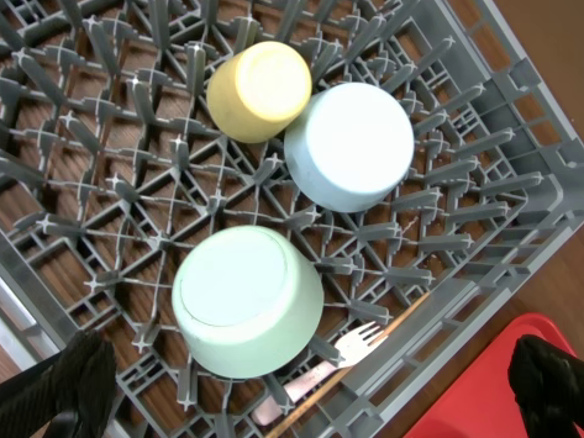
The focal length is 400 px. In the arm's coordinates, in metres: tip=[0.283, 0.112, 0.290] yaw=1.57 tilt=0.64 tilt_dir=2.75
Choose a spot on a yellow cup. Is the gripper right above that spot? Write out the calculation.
Yellow cup: at (261, 82)
Where the gripper would land: (233, 296)
Error right in the image ≈ 0.012 m
Error up in the image ≈ 0.152 m
Image right, in the arm's axes = (cos(yaw), sin(yaw)) = (cos(1.57), sin(1.57)) = (0.001, 1.000)
Image up, in the arm's axes = (-sin(yaw), cos(yaw)) = (-1.000, 0.001)
Move = error right × image right + error up × image up = 0.012 × (0.001, 1.000) + 0.152 × (-1.000, 0.001) = (-0.152, 0.012) m
Goal = tip + move = (0.283, 0.112) + (-0.152, 0.012) = (0.131, 0.124) m
Length of the move = √((-0.152)² + 0.012²) = 0.152 m
Lined up (within 0.02 m)? 0.152 ≥ 0.02, so no
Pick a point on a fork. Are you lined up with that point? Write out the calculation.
Fork: at (363, 339)
Where the gripper would land: (233, 296)
Error right in the image ≈ 0.116 m
Error up in the image ≈ -0.040 m
Image right, in the arm's axes = (cos(yaw), sin(yaw)) = (cos(1.57), sin(1.57)) = (0.001, 1.000)
Image up, in the arm's axes = (-sin(yaw), cos(yaw)) = (-1.000, 0.001)
Move = error right × image right + error up × image up = 0.116 × (0.001, 1.000) + (-0.040) × (-1.000, 0.001) = (0.040, 0.116) m
Goal = tip + move = (0.283, 0.112) + (0.040, 0.116) = (0.323, 0.228) m
Length of the move = √(0.040² + 0.116²) = 0.123 m
Lined up (within 0.02 m)? 0.123 ≥ 0.02, so no
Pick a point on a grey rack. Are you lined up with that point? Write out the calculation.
Grey rack: at (83, 174)
Where the gripper would land: (233, 296)
Error right in the image ≈ -0.126 m
Error up in the image ≈ 0.099 m
Image right, in the arm's axes = (cos(yaw), sin(yaw)) = (cos(1.57), sin(1.57)) = (0.001, 1.000)
Image up, in the arm's axes = (-sin(yaw), cos(yaw)) = (-1.000, 0.001)
Move = error right × image right + error up × image up = -0.126 × (0.001, 1.000) + 0.099 × (-1.000, 0.001) = (-0.099, -0.126) m
Goal = tip + move = (0.283, 0.112) + (-0.099, -0.126) = (0.184, -0.014) m
Length of the move = √((-0.099)² + (-0.126)²) = 0.160 m
Lined up (within 0.02 m)? 0.160 ≥ 0.02, so no
